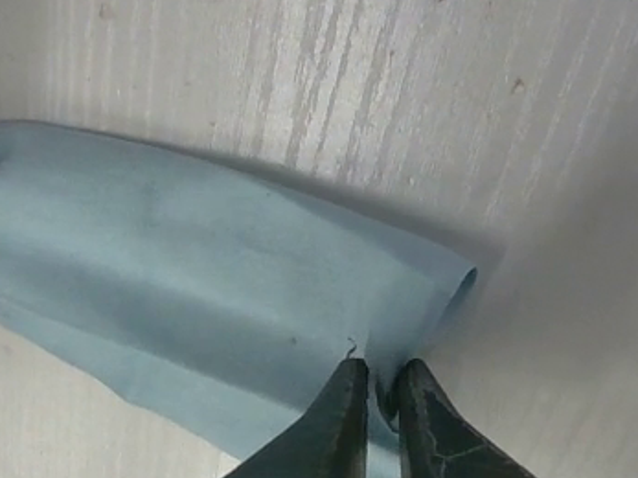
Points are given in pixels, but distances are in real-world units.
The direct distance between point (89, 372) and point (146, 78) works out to 76mm.
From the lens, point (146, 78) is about 157mm away.
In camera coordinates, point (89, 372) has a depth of 186mm.
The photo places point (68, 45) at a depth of 161mm.
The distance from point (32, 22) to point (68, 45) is 9mm.
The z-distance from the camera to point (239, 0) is 144mm.
